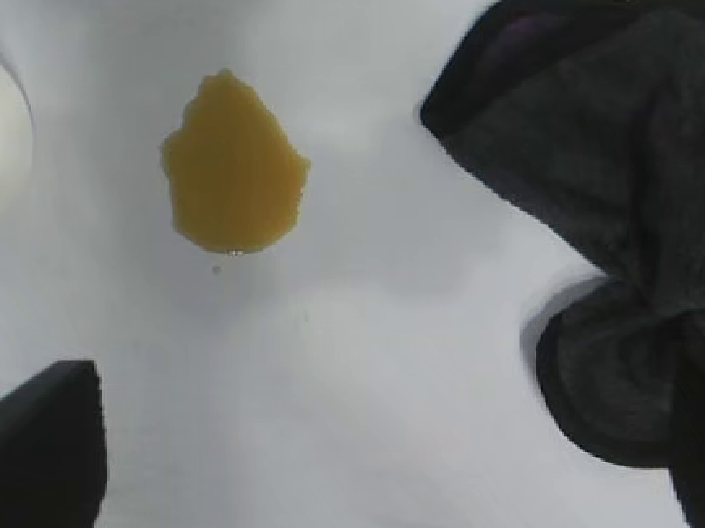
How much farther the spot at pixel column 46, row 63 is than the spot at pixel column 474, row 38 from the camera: 3.7 cm.
